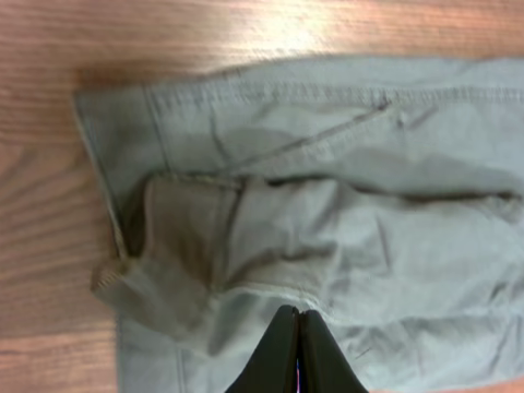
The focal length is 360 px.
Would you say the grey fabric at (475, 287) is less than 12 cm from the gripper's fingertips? Nope
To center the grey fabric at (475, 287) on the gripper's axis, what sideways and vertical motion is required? 12.6 cm right, then 9.7 cm down
